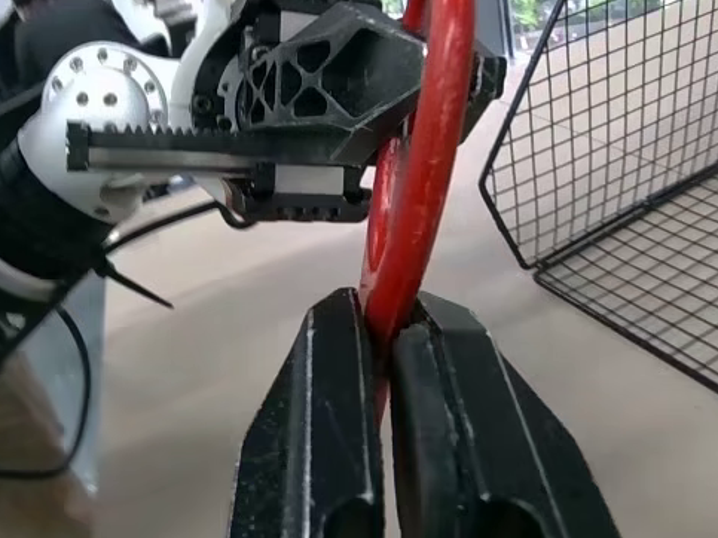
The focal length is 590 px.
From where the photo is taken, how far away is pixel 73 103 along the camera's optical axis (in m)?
0.22

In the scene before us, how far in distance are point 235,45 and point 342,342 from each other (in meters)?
0.12

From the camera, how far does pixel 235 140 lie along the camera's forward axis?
0.13 metres

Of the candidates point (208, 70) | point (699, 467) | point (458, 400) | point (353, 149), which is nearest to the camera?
point (458, 400)

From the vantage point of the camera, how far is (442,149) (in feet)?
0.23

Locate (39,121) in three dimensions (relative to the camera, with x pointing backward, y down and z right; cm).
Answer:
(-22.9, -6.1, -13.1)

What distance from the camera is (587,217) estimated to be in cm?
34.9

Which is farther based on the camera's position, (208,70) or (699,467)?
(699,467)

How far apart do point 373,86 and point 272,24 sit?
6.3cm

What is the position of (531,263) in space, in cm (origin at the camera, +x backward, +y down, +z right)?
(-33.2, -0.3, 9.5)

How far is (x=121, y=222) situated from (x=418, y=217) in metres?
0.22

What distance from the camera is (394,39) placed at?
3.70 inches

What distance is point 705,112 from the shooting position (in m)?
0.42

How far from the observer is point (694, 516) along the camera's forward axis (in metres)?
0.21

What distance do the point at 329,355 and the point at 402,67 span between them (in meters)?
0.05

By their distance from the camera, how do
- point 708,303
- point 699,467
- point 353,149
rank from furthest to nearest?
point 708,303
point 699,467
point 353,149

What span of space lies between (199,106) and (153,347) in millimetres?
230

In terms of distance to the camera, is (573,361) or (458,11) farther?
(573,361)

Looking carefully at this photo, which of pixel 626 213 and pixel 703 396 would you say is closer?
pixel 703 396

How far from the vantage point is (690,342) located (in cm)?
27.0

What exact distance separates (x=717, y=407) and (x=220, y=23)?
0.23 meters

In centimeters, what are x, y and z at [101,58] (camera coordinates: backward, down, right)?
(-22.6, -8.4, -10.3)

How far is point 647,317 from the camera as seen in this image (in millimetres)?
288
